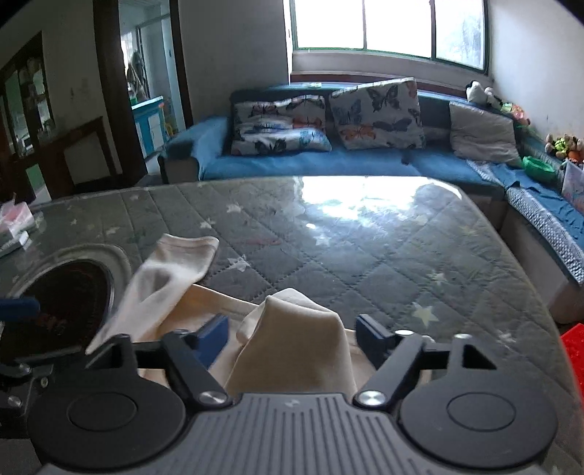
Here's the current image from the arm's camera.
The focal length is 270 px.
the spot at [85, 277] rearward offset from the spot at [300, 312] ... 11 centimeters
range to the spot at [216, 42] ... 152 centimeters
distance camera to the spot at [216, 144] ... 150 centimeters
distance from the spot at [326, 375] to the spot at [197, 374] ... 14 centimeters
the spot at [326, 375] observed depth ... 18 centimeters
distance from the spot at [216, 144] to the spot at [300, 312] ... 155 centimeters
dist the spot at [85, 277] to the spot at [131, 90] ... 374 centimeters
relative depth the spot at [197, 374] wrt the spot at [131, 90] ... -262 centimeters
